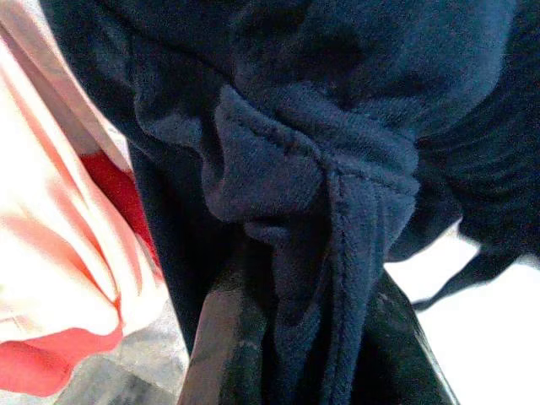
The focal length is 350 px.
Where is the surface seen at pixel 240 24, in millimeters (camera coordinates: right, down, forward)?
(-6, -32, 61)

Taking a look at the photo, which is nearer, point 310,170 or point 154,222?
point 310,170

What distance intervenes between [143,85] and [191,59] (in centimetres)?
1.3

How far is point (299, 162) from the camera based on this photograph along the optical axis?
0.185ft

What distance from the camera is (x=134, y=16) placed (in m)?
0.070

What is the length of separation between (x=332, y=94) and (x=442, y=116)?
0.023m

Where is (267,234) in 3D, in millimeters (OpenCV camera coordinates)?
(-1, 6, 60)

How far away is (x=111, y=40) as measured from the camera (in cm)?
7.4

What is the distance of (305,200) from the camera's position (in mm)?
57

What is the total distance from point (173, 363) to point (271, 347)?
0.651 m

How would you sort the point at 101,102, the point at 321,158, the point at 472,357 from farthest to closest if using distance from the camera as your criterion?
the point at 472,357 > the point at 101,102 > the point at 321,158

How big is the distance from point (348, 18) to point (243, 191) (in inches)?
1.31

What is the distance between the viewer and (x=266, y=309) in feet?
0.195

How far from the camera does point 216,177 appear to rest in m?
0.069

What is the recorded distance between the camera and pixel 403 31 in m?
0.055

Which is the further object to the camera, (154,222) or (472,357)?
(472,357)

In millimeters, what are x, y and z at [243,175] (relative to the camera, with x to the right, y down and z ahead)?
(-5, -5, 60)

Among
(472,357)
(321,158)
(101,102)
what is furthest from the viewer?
(472,357)

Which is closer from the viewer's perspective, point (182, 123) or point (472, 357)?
point (182, 123)

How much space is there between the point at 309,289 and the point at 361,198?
18 mm

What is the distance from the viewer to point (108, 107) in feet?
0.278

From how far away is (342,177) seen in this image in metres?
0.055
